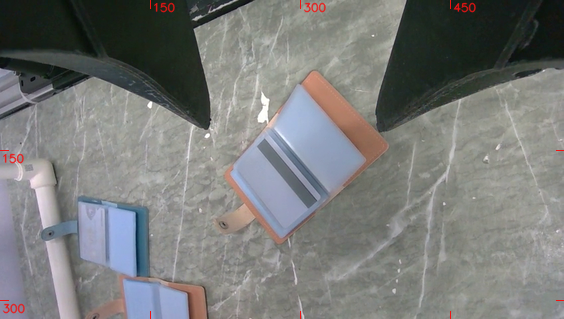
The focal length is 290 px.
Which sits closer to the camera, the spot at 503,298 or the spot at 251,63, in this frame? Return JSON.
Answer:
{"answer": "spot at 503,298"}
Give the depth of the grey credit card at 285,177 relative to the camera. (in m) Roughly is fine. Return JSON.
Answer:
{"answer_m": 0.30}
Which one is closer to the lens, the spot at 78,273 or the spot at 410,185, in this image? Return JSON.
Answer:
{"answer": "spot at 410,185"}
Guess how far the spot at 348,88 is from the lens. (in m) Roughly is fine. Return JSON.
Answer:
{"answer_m": 0.28}
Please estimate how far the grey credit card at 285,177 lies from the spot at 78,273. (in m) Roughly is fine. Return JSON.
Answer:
{"answer_m": 0.43}
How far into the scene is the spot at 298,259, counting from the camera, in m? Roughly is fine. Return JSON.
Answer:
{"answer_m": 0.31}
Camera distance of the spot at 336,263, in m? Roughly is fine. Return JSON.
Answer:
{"answer_m": 0.29}
